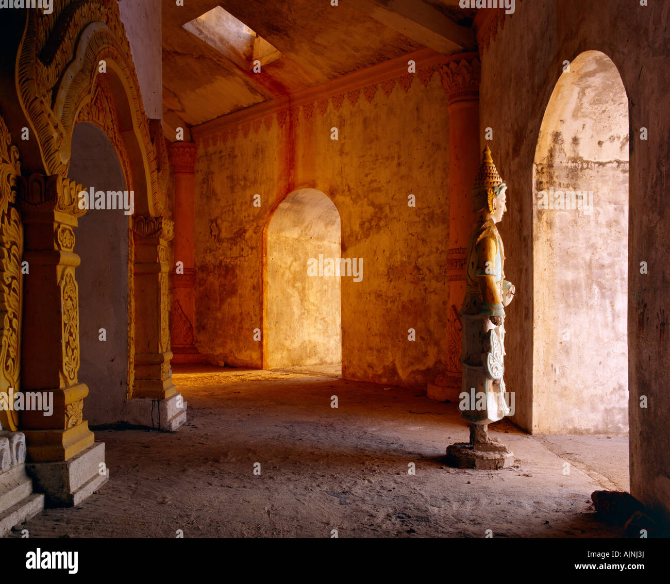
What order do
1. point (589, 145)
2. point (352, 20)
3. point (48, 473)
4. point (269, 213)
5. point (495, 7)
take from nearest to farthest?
1. point (48, 473)
2. point (589, 145)
3. point (495, 7)
4. point (352, 20)
5. point (269, 213)

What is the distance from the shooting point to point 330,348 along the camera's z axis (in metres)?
12.1

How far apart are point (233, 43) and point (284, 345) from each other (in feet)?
18.7

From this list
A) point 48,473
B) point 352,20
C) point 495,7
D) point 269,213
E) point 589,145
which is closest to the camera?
point 48,473

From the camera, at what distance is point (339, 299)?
12.3m

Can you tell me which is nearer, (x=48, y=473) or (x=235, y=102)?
(x=48, y=473)

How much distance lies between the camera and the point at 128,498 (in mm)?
3955

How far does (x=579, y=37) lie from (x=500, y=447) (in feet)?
11.1

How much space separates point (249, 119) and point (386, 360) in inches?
224

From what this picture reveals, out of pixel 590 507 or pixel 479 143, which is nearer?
pixel 590 507

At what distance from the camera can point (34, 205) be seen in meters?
3.74

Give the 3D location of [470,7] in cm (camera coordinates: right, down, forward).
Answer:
(175, -367, 732)

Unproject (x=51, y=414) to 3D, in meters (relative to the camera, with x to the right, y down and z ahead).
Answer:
(-1.89, 0.82, 3.79)

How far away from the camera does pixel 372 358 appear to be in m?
9.20

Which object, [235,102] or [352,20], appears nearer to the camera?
[352,20]

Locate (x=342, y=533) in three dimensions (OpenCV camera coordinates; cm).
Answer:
(4, 141, 331)

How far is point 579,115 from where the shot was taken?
546cm

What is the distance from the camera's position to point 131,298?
605cm

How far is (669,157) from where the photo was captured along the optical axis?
3.15m

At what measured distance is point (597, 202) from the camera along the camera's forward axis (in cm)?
578

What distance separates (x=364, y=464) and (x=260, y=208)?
7.24 metres

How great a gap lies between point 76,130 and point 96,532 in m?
3.58

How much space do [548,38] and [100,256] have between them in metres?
4.89
